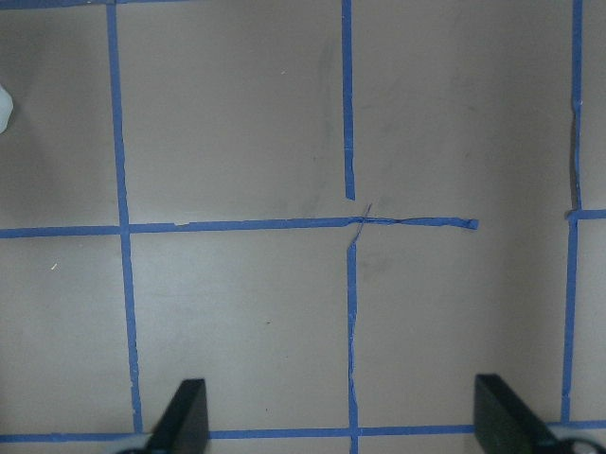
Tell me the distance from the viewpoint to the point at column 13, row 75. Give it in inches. 18.2 in.
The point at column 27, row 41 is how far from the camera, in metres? 0.457 m.
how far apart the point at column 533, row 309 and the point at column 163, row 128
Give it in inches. 17.7 in.
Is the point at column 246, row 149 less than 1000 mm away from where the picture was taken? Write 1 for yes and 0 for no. 1
